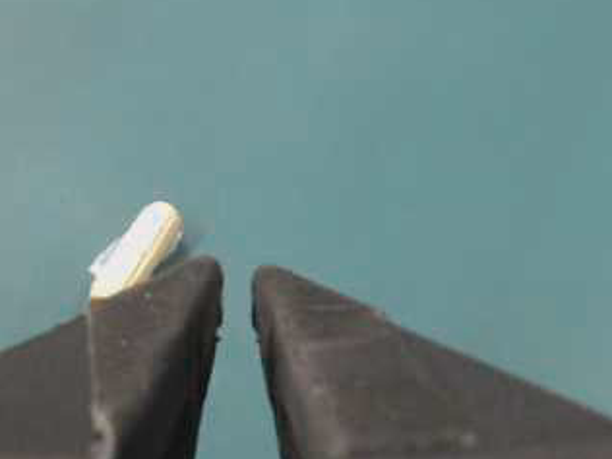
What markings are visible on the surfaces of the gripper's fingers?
The fingers bear pale scuffs and small light specks.
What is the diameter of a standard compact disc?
12 centimetres
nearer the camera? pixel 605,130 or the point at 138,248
point at 138,248
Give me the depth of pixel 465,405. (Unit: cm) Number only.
9.7
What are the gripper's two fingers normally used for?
Grasping and holding objects
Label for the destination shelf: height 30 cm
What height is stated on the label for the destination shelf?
30 cm
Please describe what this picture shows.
The picture shows two dark gripper fingers above a plain teal surface, with a whitish, rounded-ended object partly hidden behind the left finger.
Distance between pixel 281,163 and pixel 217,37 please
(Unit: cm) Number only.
3.6
